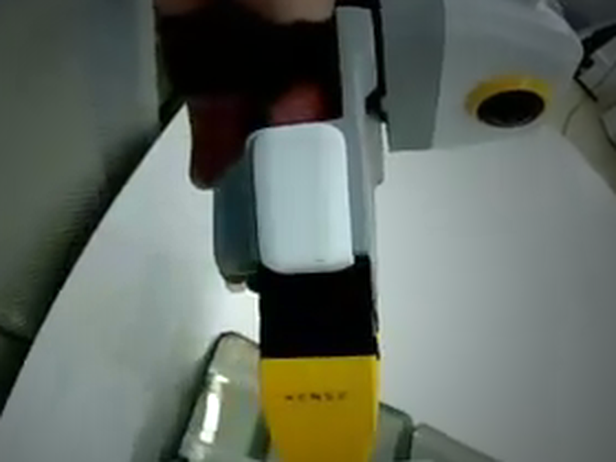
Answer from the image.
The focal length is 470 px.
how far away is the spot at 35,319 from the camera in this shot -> about 23.2 centimetres
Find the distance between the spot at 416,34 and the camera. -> about 11.1 centimetres
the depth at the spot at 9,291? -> about 21.4 centimetres
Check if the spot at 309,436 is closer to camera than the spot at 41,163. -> yes
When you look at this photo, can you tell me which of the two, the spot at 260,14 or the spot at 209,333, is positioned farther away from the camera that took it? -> the spot at 209,333
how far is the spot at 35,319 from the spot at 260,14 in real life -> about 21.0 centimetres
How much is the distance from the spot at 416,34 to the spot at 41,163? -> about 19.5 centimetres
